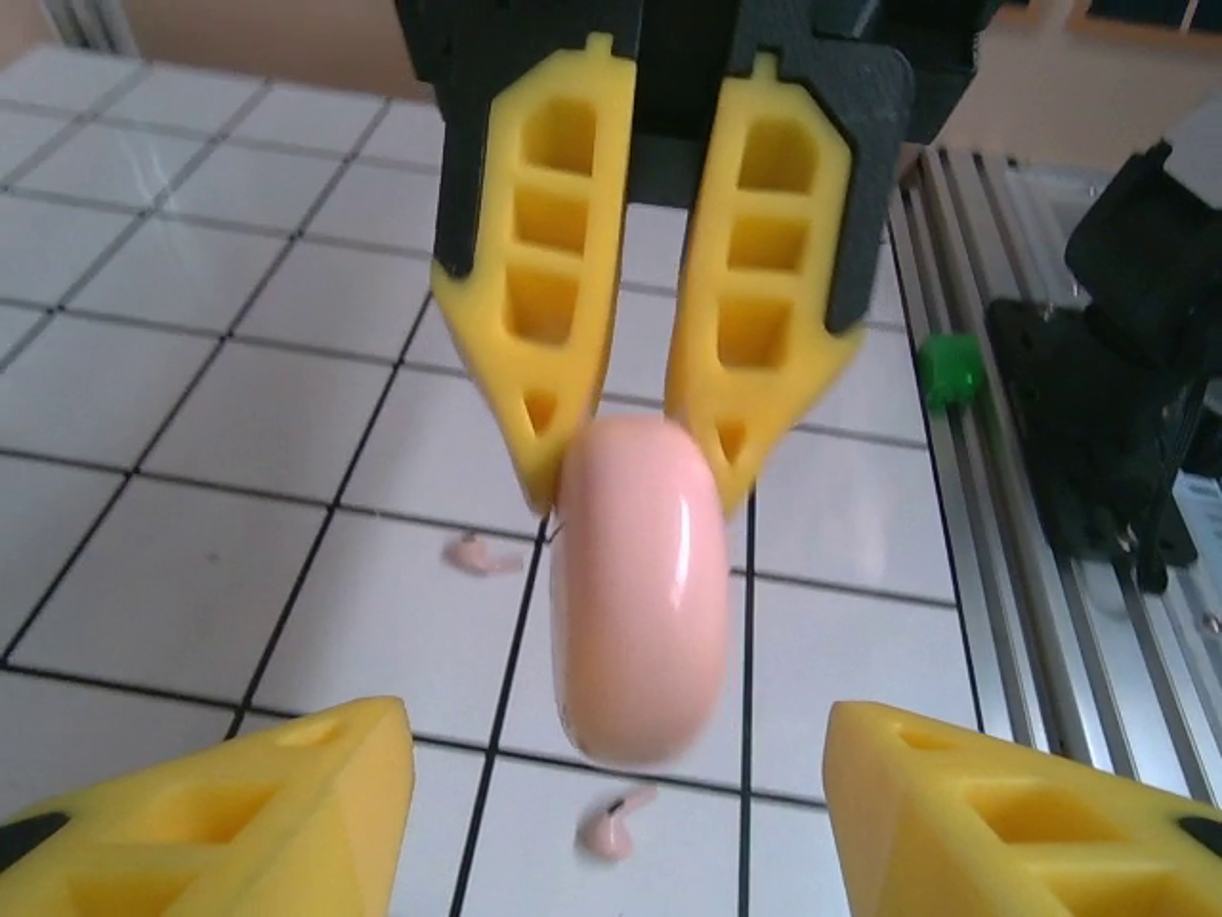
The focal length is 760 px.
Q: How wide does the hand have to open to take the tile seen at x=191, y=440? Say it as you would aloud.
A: Nine centimetres
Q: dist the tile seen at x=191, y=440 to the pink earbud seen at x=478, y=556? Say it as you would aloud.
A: Sixteen centimetres
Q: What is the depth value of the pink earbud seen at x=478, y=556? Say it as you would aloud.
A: Thirty-five centimetres
